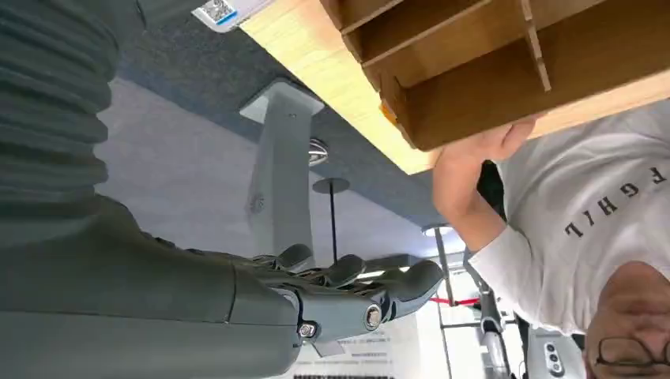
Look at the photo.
(1) More than 160 centimetres between the camera and the spot at column 487, row 249?
Solution: No.
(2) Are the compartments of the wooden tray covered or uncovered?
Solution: The compartments that can be seen are uncovered.
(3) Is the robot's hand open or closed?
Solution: The robot's hand looks open, with its fingers extended.
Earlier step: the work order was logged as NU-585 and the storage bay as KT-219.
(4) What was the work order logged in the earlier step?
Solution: The work order was NU-585.
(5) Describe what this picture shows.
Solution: An upside-down view shows a dark grey robot hand near a wooden tray with compartments on a table, with a person in glasses and a white shirt touching the tray.
